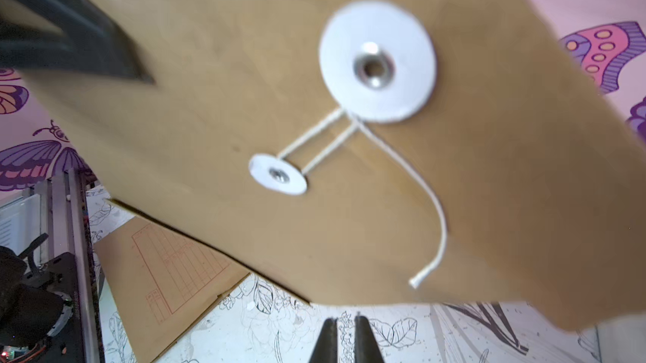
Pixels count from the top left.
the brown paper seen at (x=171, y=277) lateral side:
left
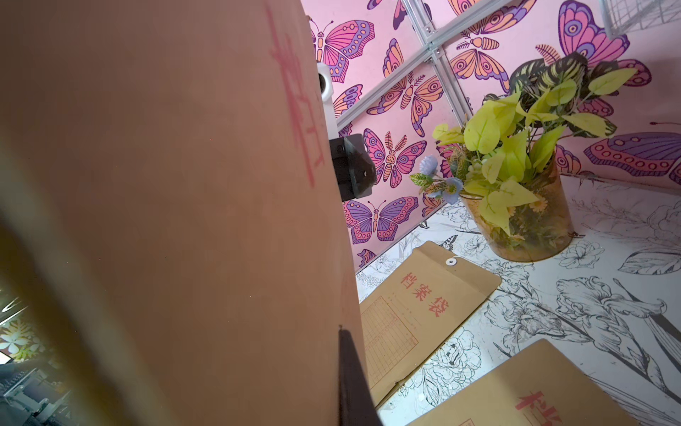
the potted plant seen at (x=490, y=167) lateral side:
right
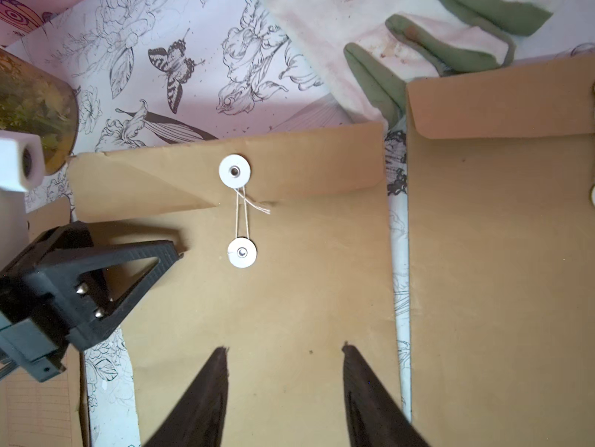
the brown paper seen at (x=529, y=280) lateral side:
right
